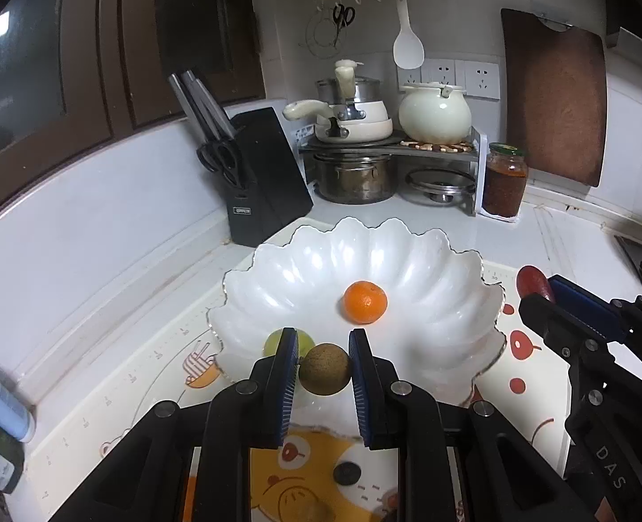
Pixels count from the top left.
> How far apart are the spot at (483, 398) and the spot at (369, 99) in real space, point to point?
Roughly 555 millimetres in a straight line.
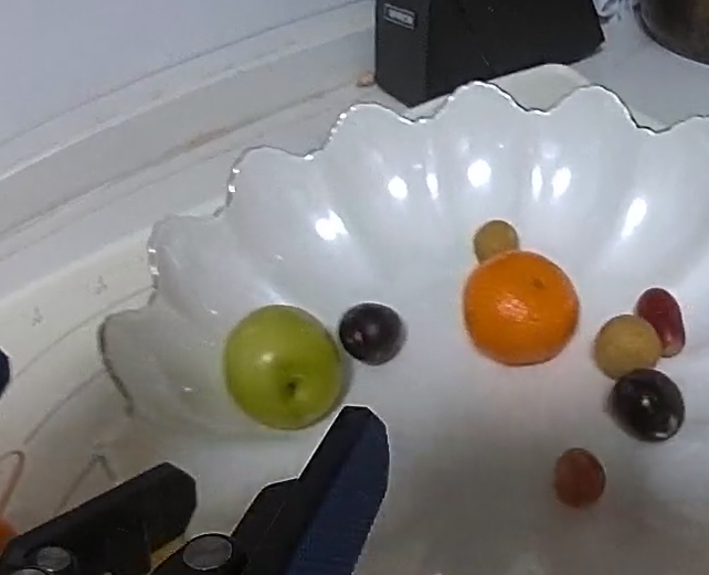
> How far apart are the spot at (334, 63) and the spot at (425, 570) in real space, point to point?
Roughly 416 millimetres in a straight line.
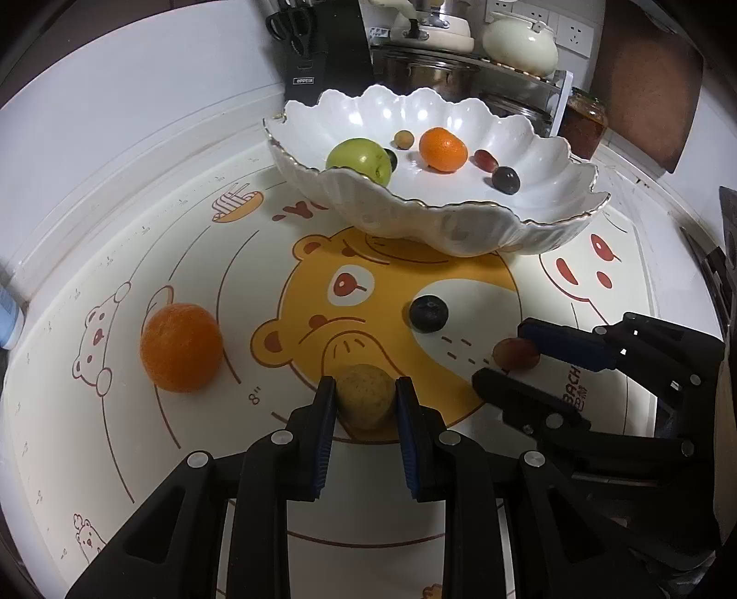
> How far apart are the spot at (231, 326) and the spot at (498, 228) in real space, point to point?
Roughly 150 millimetres in a straight line.
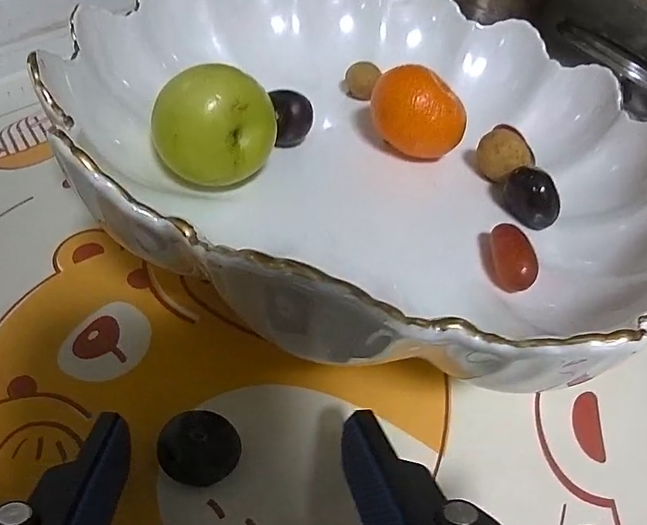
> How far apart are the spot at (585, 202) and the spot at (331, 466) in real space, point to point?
Roughly 182 millimetres in a straight line.
